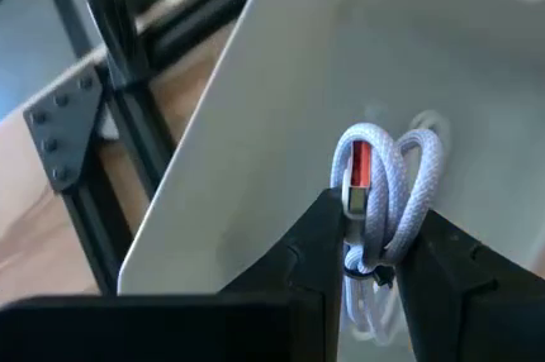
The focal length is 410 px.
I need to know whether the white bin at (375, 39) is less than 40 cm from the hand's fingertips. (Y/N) Y
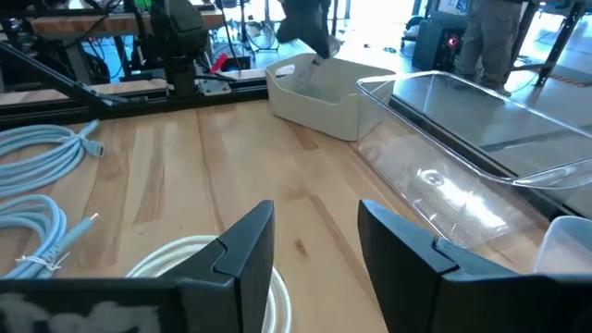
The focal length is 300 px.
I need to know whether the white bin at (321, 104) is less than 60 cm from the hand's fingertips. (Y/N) Y
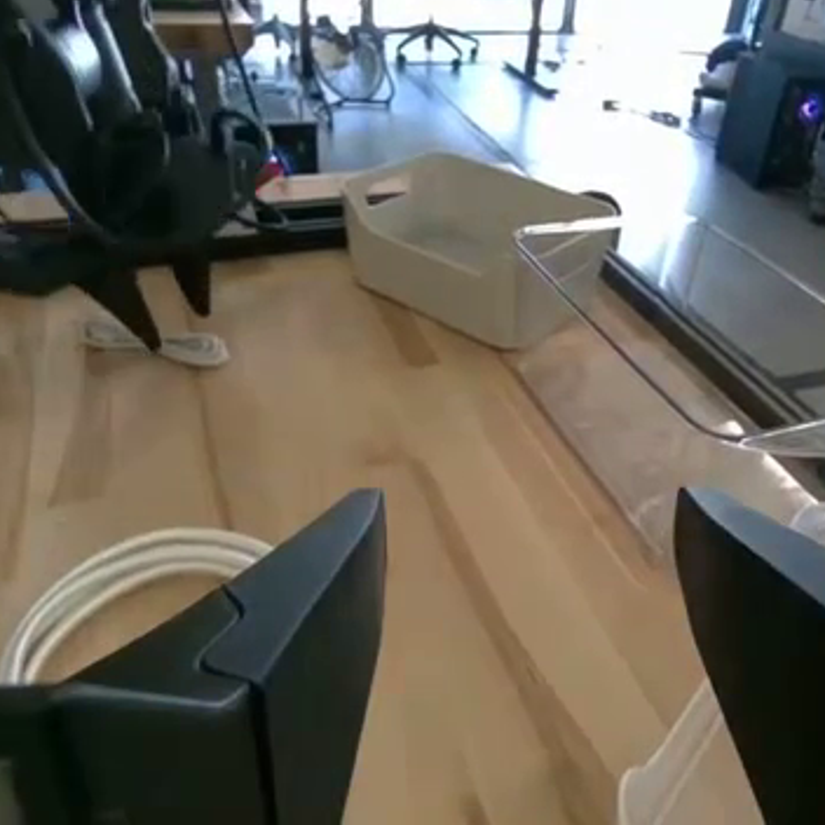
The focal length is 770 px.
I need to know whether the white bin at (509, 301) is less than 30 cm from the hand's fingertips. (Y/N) N
